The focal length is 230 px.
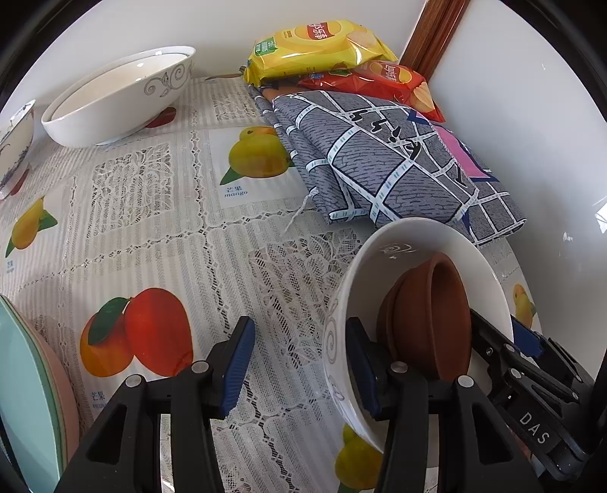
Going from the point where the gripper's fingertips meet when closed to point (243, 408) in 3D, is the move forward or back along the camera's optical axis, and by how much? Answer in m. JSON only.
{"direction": "back", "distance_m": 0.025}

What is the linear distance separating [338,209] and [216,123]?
16.3cm

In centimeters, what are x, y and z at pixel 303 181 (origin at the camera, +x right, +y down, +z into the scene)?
(0.3, -6.6, 18.0)

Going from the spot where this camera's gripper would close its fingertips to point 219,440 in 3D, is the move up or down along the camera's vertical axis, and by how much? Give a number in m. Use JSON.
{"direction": "down", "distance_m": 0.060}

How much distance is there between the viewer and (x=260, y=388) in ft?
0.368

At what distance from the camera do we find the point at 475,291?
113 mm

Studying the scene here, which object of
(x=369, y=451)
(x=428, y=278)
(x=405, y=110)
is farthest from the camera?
(x=405, y=110)

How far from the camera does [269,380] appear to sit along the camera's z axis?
0.115m

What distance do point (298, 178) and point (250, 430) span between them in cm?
18.0

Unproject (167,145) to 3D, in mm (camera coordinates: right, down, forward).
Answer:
(-119, -107, 167)

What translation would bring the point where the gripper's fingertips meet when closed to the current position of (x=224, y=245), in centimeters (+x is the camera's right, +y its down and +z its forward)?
(-4.7, -4.6, 1.1)

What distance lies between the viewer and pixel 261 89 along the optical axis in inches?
8.86

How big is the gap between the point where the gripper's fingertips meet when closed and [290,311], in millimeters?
9

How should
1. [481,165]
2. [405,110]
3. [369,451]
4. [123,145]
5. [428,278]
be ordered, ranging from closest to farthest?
[428,278] < [369,451] < [123,145] < [405,110] < [481,165]

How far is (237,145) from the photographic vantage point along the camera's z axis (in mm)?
177

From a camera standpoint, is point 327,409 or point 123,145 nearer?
point 327,409

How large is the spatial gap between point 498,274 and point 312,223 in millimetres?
222

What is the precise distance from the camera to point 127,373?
9.6 centimetres

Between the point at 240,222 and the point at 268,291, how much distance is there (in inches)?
2.01

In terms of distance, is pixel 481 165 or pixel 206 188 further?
pixel 481 165

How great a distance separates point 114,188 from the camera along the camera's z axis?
14.0 centimetres

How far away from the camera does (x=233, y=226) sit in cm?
14.9

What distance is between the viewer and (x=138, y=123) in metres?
0.153

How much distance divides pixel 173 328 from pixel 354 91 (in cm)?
32.1

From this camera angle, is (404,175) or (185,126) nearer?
(404,175)

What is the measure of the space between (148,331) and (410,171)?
0.177m

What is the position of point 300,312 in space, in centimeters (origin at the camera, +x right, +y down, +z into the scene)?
(0.0, 2.8, 13.4)
